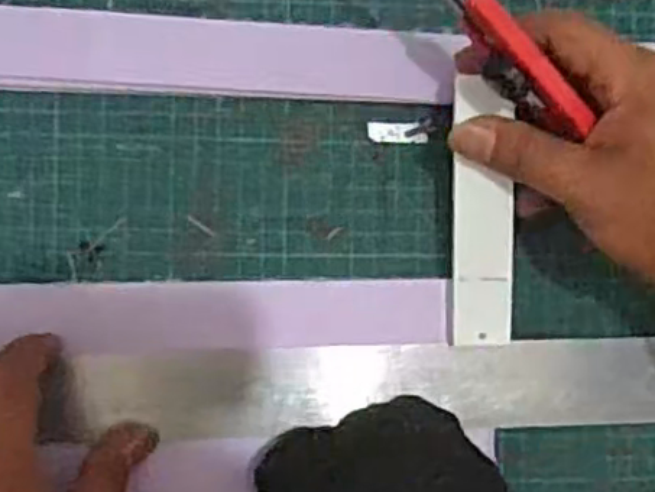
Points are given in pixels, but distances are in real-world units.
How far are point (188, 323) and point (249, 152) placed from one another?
0.08m

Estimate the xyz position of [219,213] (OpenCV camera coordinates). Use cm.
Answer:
(-4.8, -1.4, 40.4)

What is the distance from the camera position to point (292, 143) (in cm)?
40.6

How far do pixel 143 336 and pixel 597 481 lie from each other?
0.702ft

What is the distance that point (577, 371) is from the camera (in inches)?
16.25

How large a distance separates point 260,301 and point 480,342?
3.86 inches

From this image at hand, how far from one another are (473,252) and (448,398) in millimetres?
66

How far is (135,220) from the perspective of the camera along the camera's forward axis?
40.0 centimetres

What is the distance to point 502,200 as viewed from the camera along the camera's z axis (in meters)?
0.39

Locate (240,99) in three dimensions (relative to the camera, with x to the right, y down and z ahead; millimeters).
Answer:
(-38, -65, 403)

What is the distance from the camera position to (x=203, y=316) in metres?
0.40

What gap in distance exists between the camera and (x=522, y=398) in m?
0.41

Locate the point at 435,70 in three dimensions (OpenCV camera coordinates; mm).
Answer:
(48, -77, 403)

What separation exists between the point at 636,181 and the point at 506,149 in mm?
53

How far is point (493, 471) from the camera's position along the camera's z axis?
0.41 metres

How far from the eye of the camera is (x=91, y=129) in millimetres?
397

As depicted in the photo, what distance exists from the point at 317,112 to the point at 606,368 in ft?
0.57

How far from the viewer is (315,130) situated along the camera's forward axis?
1.335ft
